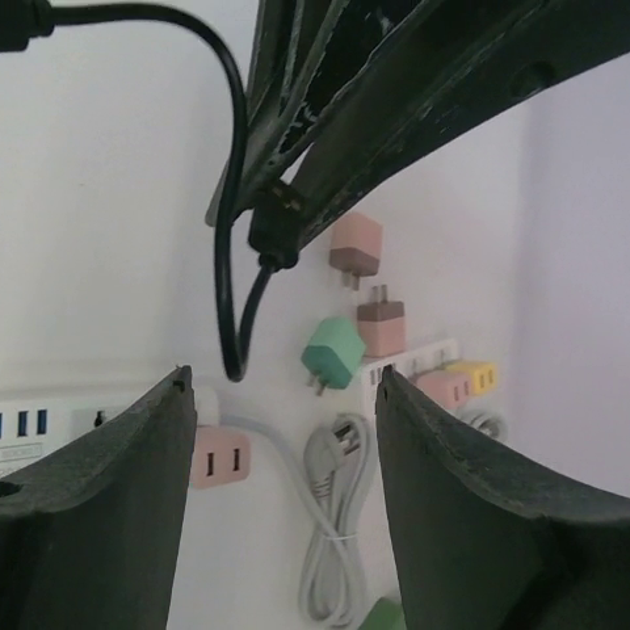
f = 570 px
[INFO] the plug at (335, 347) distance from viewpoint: 44.9 centimeters
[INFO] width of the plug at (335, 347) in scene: 4.8 centimeters
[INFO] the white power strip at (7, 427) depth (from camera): 27.4 centimeters
